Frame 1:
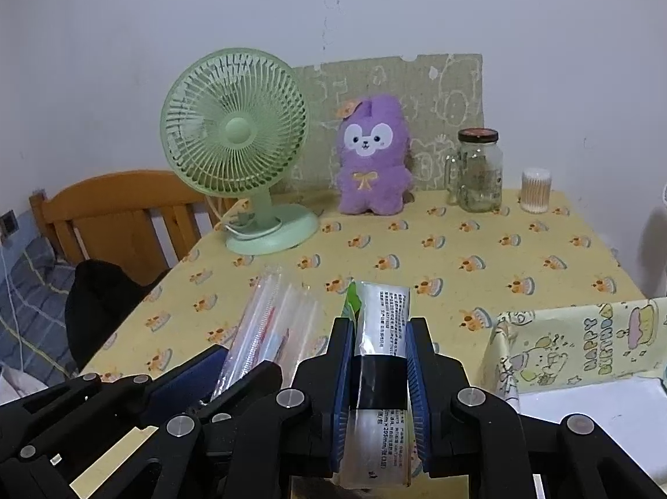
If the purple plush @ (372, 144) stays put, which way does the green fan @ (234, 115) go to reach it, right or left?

Right.

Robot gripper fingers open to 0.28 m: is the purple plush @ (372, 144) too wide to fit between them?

No.

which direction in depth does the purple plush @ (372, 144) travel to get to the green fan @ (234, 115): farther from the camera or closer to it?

Closer.

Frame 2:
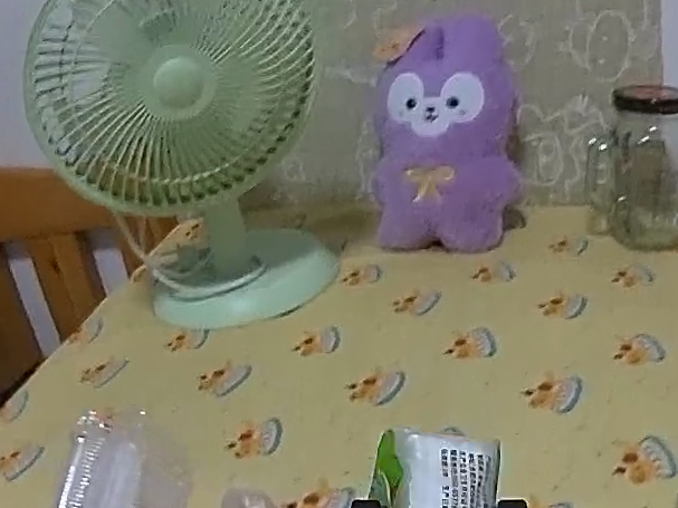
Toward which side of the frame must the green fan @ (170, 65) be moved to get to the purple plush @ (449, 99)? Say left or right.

Right.

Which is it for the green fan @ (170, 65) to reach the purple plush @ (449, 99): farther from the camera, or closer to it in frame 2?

Farther.

